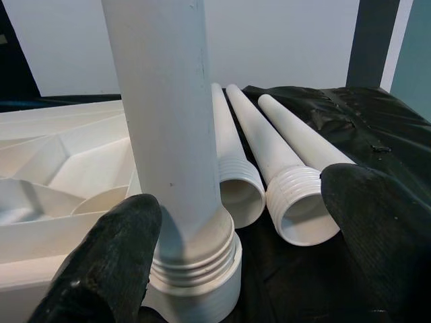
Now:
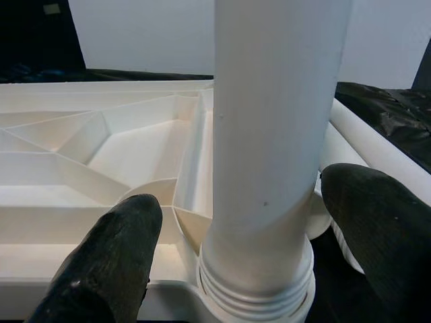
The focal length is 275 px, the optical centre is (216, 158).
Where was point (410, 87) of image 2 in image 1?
[344, 85]
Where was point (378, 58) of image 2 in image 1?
[313, 63]
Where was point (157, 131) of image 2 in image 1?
[114, 148]
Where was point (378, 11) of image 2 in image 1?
[307, 22]
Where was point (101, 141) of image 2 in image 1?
[59, 163]
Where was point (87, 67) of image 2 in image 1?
[42, 95]
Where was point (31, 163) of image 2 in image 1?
out of view
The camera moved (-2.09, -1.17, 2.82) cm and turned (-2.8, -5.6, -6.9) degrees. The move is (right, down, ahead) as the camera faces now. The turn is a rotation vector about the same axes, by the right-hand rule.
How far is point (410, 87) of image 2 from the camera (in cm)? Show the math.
Same point in image 1: (344, 85)
Lens distortion: small
Without the rotation = (344, 85) rotated by (2.8, 5.6, 6.9) degrees = (390, 85)
Parallax in x = 390 - 410 = -20 px
Pixels from centre = 390 - 216 = 174 px
Depth = (focal length * move right - pixels from centre * move ahead) / parallax = (275 * (-2.09) - 174 * 2.82) / (-20) = (-574.75 - 490.68) / (-20) = -1065.43 / (-20) = 53.3 cm
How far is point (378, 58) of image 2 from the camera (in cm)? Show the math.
Same point in image 1: (313, 63)
Lens distortion: small
Without the rotation = (313, 63) rotated by (2.8, 5.6, 6.9) degrees = (359, 58)
Parallax in x = 359 - 378 = -19 px
Pixels from centre = 359 - 216 = 143 px
Depth = (focal length * move right - pixels from centre * move ahead) / parallax = (275 * (-2.09) - 143 * 2.82) / (-19) = (-574.75 - 403.26) / (-19) = -978.01 / (-19) = 51.5 cm
